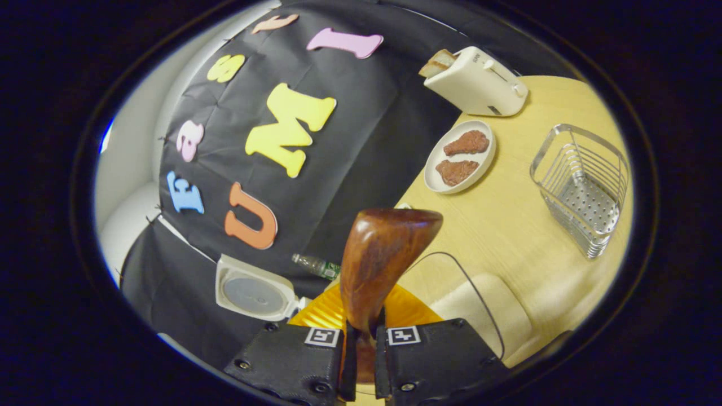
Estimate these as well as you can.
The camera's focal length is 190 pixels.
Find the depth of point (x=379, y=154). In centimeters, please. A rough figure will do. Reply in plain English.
From the viewpoint of this photo, point (x=379, y=154) is 61 cm away.
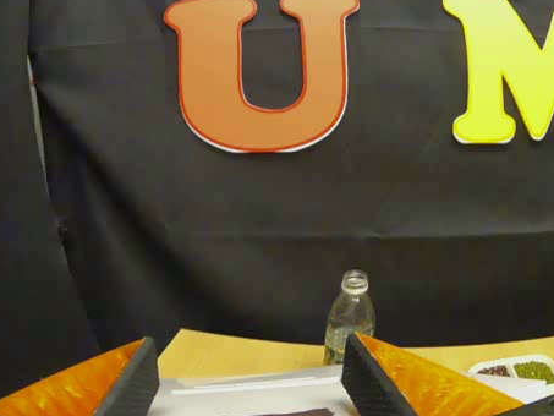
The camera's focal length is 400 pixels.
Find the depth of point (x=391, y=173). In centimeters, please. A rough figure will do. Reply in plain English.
From the viewpoint of this photo, point (x=391, y=173) is 62 cm away.
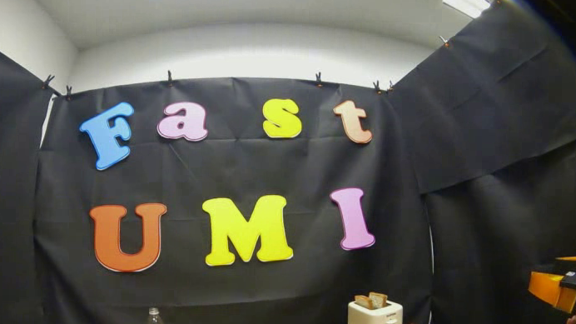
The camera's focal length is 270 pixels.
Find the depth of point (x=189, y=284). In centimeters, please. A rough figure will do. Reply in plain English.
From the viewpoint of this photo, point (x=189, y=284) is 83 cm away.
